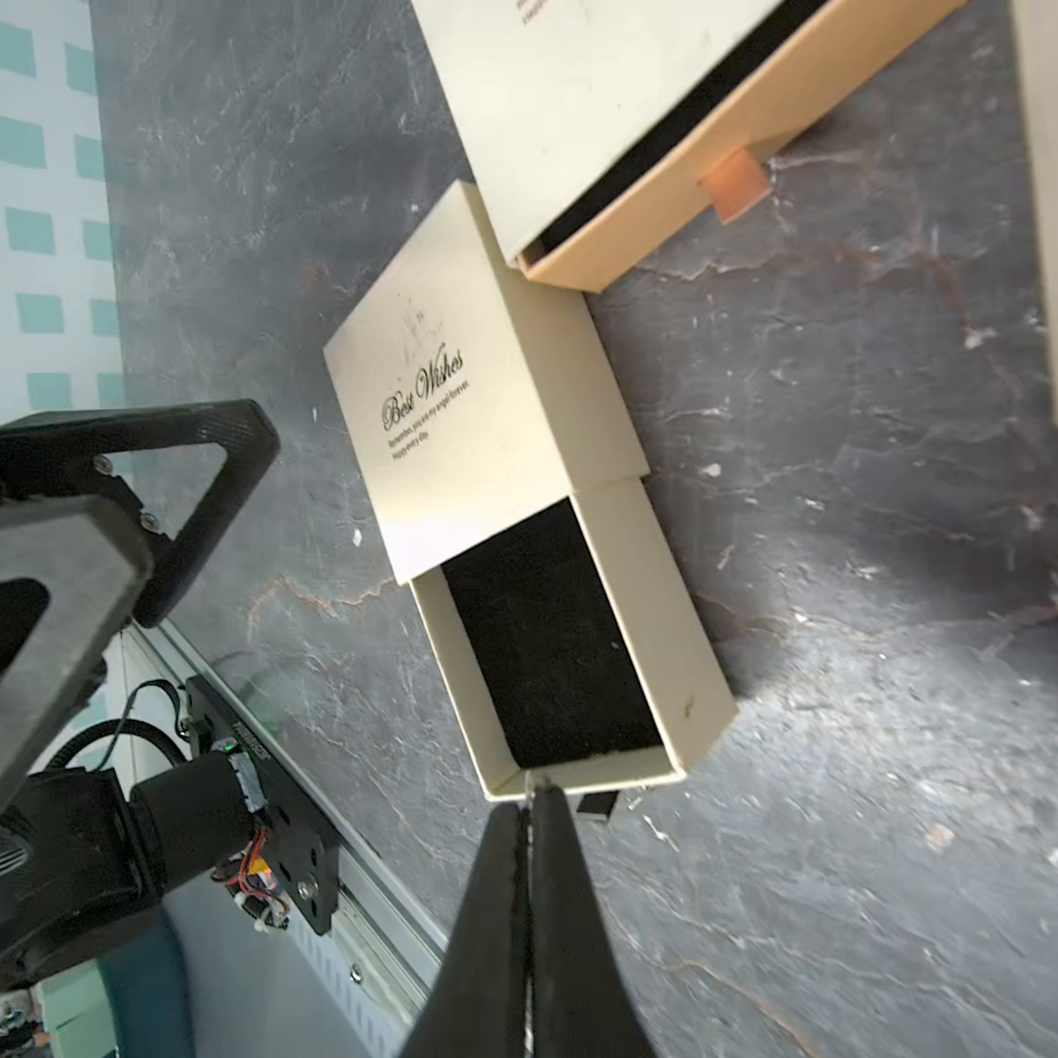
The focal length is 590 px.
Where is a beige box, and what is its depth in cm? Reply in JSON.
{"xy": [503, 465], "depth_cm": 15.1}
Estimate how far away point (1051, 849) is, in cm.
11.5
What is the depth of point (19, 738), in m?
0.112
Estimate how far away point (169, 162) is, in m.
0.354
